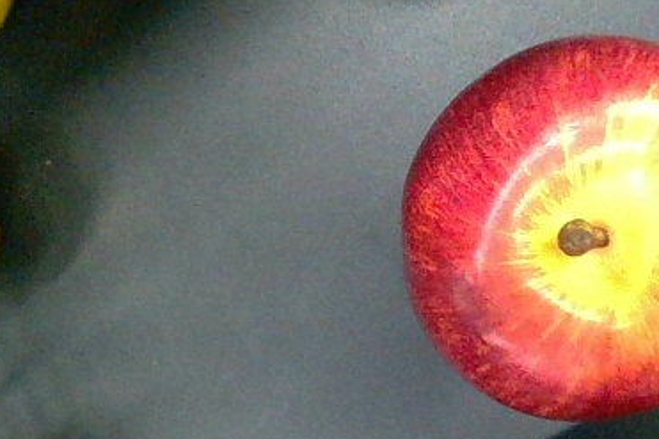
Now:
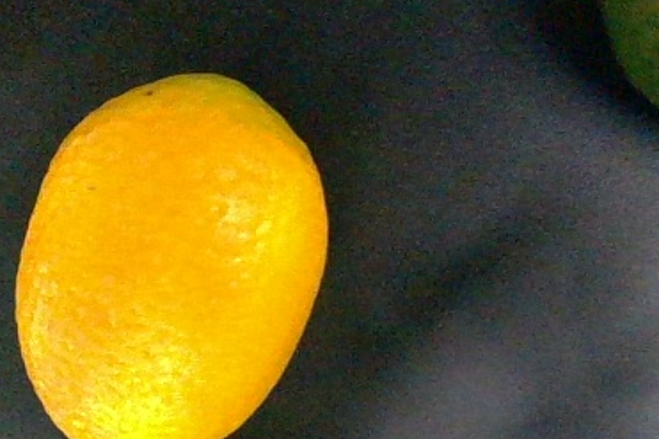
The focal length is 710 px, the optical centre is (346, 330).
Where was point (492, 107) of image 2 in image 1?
out of view
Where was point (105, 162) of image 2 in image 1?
out of view
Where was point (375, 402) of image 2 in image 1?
[76, 92]
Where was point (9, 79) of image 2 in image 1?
out of view
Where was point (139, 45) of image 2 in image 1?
out of view
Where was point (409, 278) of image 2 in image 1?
out of view
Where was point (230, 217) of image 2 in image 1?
out of view
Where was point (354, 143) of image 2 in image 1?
out of view
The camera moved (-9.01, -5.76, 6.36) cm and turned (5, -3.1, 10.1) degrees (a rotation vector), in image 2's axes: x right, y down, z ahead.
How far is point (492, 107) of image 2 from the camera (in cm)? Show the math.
Match in image 1: out of view, so can't triangulate
Estimated depth ≈ 15.0 cm
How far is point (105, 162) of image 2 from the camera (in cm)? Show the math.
Match in image 1: out of view, so can't triangulate
Estimated depth ≈ 12.3 cm
